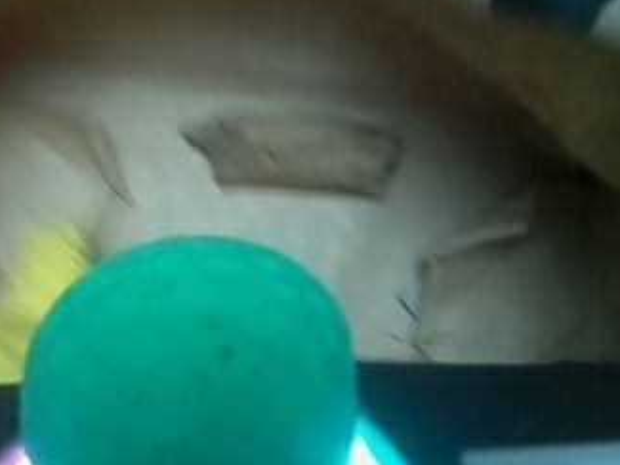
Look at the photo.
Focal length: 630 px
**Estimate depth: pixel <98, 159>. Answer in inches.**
about 7.7 inches

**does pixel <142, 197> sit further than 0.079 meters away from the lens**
yes

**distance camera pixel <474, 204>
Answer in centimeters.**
about 21.5 centimeters

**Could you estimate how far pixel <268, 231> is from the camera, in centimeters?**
about 20.5 centimeters

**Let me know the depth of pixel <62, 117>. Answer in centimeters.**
about 19.4 centimeters

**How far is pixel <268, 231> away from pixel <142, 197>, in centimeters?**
about 4.2 centimeters

